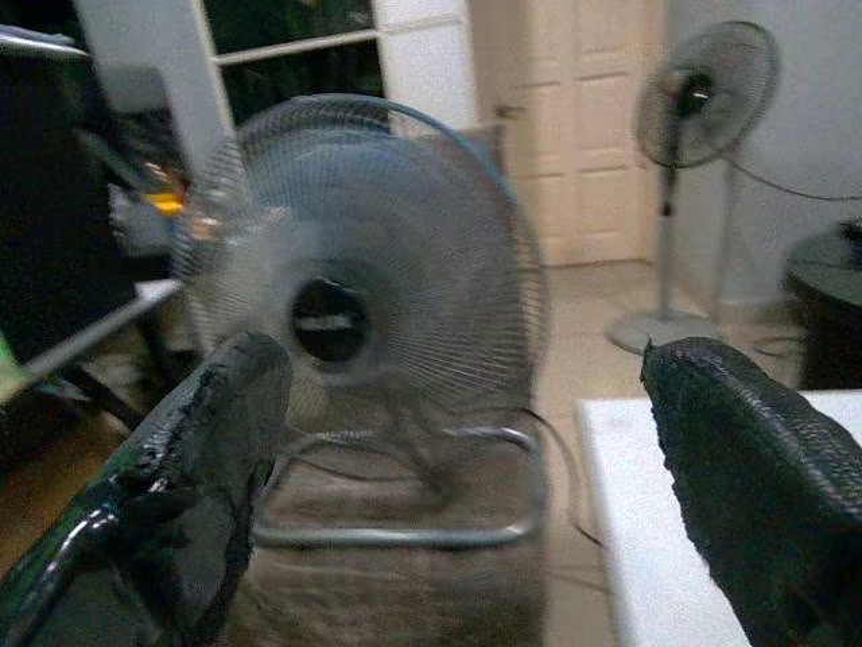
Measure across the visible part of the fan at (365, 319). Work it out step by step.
Real span ≈ 39.0 cm
Edge pixels: (193, 321), (546, 317)
Span in pixels = √((546 − 193)² + (321 − 317)²) = 353 px
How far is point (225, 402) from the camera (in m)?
0.072
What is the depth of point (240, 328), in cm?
57.9
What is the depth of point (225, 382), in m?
0.074
